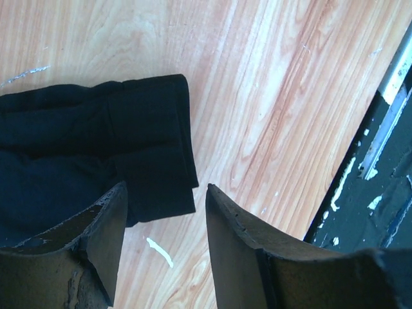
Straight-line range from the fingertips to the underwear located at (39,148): 8.0 cm.
